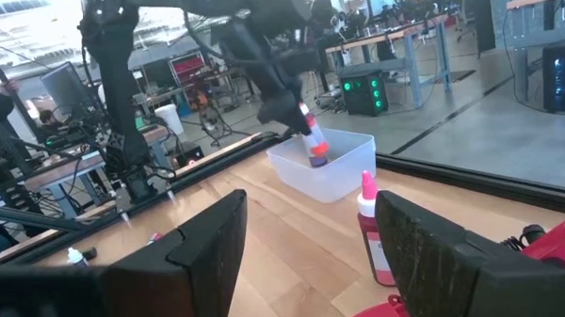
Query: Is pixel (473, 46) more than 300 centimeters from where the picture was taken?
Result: yes
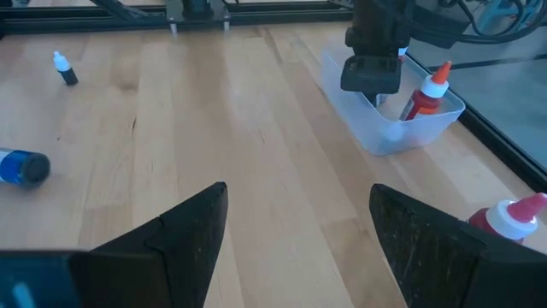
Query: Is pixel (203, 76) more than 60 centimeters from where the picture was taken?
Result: no
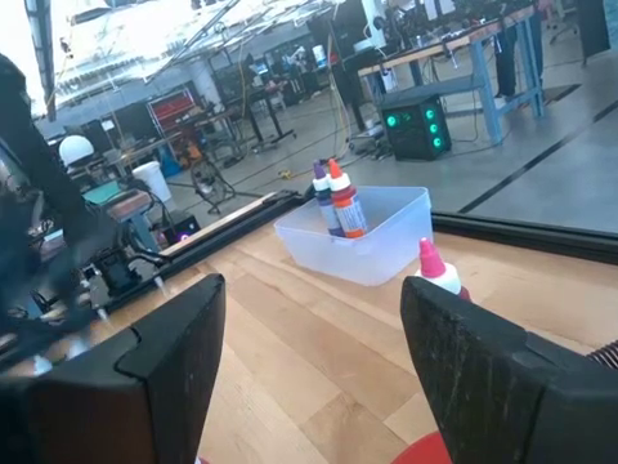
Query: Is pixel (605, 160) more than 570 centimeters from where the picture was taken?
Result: no
